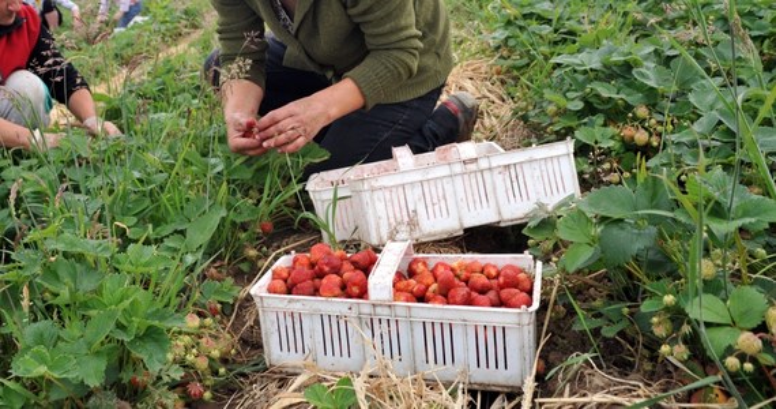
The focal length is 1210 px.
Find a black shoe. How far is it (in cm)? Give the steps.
Location: (463, 113)
Edges: (459, 92), (467, 139)
Size in pixels = √((467 − 459)² + (139 − 92)²) = 48 px
Actual size ≈ 9.5 cm
Distance = focal length × actual size ÷ size in pixels = 1210 × 9.5 ÷ 48 = 239.5 cm
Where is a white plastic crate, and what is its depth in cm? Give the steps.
Location: (403, 329)
Edges: (262, 323), (534, 334)
Size in pixels = √((534 − 262)² + (334 − 323)²) = 272 px
Actual size ≈ 36.4 cm
Distance = focal length × actual size ÷ size in pixels = 1210 × 36.4 ÷ 272 = 161.9 cm
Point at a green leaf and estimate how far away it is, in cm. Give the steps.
Location: (42, 364)
Edges: (11, 363), (76, 364)
Size in pixels = √((76 − 11)² + (364 − 363)²) = 65 px
Actual size ≈ 7.8 cm
Distance = focal length × actual size ÷ size in pixels = 1210 × 7.8 ÷ 65 = 145.2 cm
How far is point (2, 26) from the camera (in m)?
2.420
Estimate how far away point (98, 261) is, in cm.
163.5
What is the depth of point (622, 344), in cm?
162.0
